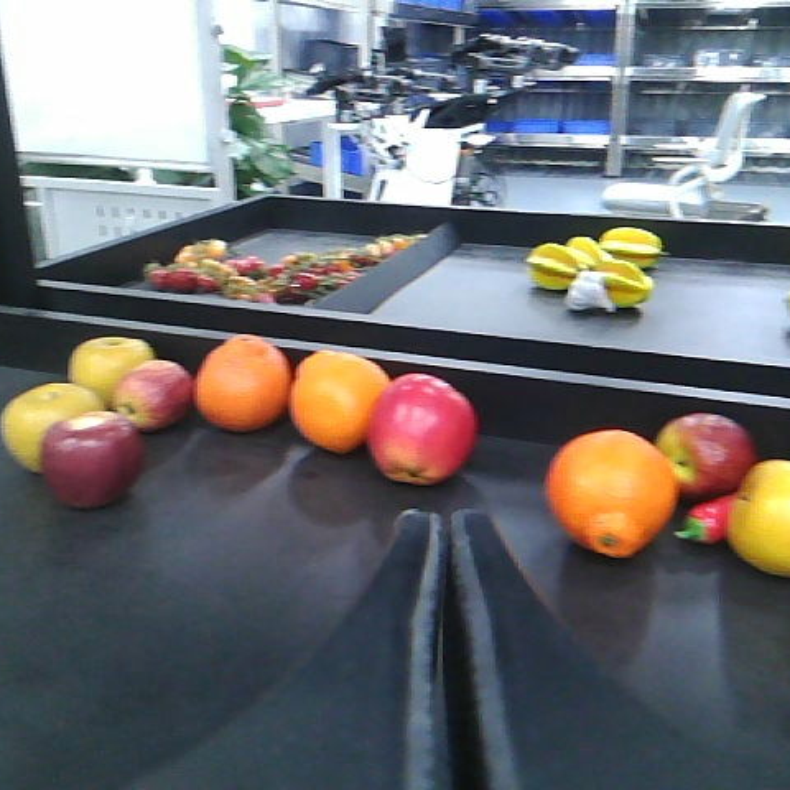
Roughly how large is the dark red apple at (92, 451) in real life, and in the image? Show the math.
Physical size ≈ 7.6 cm
Opposite edges: (92, 413), (92, 507)
Size in pixels = 507 − 413 = 94 px
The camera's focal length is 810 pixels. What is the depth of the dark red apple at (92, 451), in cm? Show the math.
Depth = focal length × physical size ÷ size in pixels = 810 × 7.6 ÷ 94 = 65.5 cm
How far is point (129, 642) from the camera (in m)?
0.52
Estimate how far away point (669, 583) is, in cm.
58.2
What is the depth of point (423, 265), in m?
1.41
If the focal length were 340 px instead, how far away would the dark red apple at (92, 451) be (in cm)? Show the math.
Depth = focal length × physical size ÷ size in pixels = 340 × 7.6 ÷ 94 = 27.5 cm
